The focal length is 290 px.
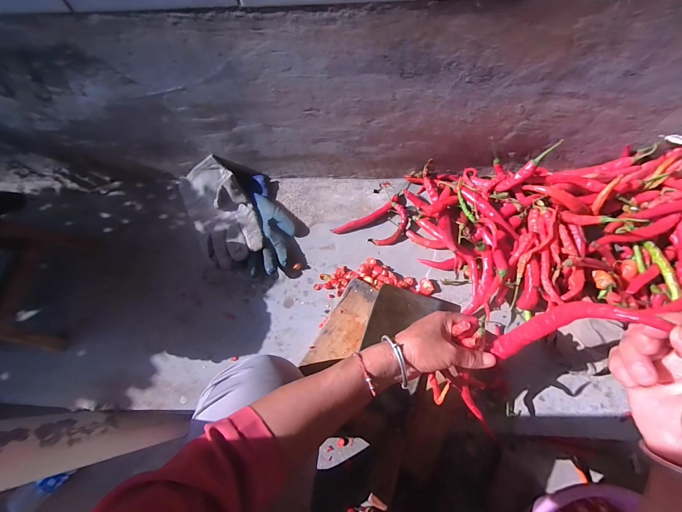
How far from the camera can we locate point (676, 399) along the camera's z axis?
8.66 inches

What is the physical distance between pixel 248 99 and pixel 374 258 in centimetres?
34.1

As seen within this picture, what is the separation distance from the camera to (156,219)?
2.096ft

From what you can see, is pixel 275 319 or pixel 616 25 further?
pixel 275 319

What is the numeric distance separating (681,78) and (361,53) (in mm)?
442

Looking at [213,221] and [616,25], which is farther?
[213,221]

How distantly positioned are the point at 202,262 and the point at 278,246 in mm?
161

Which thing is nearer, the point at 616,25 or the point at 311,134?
the point at 616,25

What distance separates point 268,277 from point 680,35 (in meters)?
0.662

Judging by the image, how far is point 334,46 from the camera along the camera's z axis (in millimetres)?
387

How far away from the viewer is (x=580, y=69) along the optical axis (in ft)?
1.315

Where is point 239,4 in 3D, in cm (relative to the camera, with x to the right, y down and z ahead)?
(-12.2, -30.1, 35.2)

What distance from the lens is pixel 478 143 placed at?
1.739ft

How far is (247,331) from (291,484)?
24.1 centimetres

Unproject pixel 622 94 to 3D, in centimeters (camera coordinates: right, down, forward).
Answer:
(40.9, -23.5, 42.8)

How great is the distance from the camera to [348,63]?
1.321ft

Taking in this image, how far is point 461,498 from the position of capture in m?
0.607

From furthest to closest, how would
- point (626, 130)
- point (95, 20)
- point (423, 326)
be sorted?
point (626, 130) → point (95, 20) → point (423, 326)

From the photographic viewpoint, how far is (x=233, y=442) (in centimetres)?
26.9

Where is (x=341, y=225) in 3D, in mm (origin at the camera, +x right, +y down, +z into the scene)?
(1, -59, 570)

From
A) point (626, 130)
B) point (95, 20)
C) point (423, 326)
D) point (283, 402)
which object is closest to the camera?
point (283, 402)

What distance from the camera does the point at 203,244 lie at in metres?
0.591

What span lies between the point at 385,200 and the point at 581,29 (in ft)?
1.173
